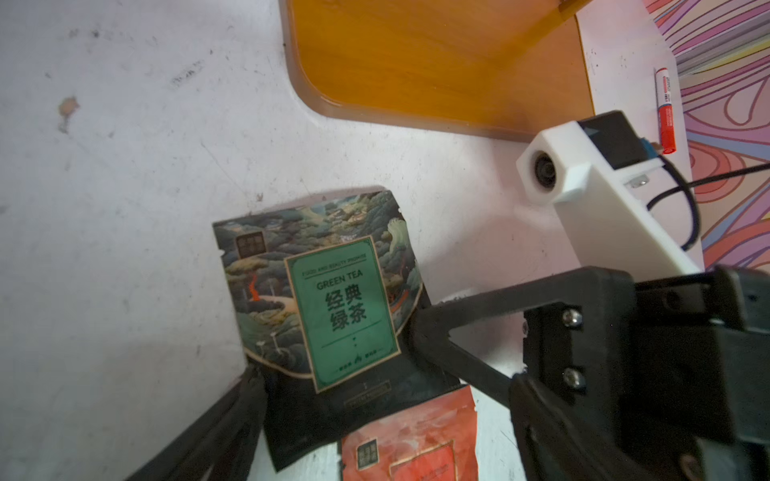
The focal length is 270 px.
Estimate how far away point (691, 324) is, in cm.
9.1
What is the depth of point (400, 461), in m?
0.12
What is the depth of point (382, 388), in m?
0.12
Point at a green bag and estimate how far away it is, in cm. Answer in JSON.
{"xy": [341, 308], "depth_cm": 11.0}
